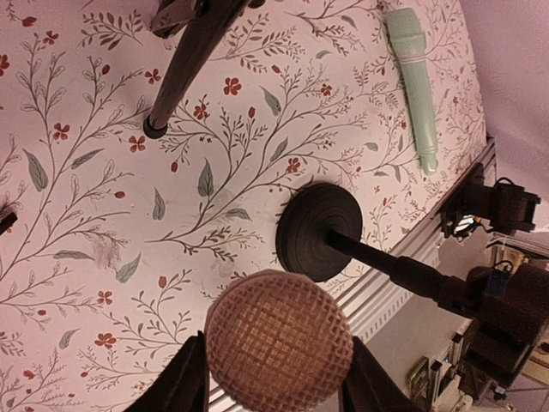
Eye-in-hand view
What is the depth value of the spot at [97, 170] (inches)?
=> I'd estimate 7.7 inches.
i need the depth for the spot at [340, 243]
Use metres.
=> 0.282 metres.
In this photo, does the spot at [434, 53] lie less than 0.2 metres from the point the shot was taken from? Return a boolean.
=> False
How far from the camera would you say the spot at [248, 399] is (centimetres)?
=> The camera is 6.5 centimetres from the spot at [248, 399].
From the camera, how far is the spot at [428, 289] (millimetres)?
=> Somewhere near 188 millimetres.
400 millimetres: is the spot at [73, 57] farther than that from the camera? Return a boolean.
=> False
